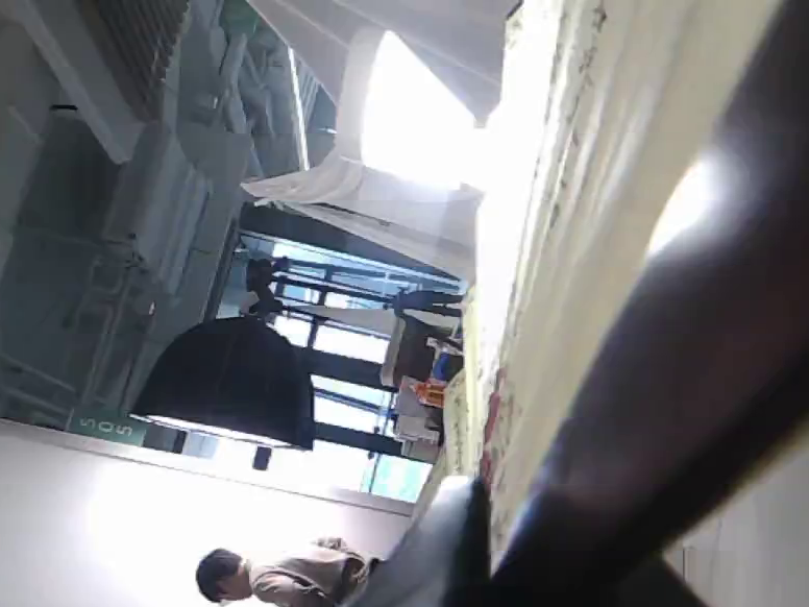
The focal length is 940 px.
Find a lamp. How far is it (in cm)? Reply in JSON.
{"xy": [226, 389], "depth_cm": 372.6}
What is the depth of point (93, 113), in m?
4.358
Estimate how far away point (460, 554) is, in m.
0.093
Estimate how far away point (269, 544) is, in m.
3.849
